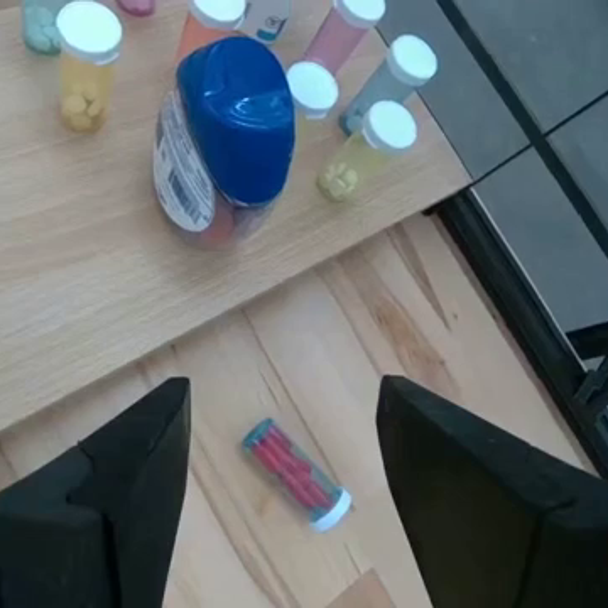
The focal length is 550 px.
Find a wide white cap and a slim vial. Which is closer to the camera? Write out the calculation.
Wide white cap: at (102, 31), depth ≈ 22.9 cm
Slim vial: at (406, 70), depth ≈ 28.0 cm
Comparison: 22.9 < 28.0
Closer: wide white cap
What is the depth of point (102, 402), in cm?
28.9
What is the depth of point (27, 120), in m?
0.27
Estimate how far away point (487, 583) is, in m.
0.07
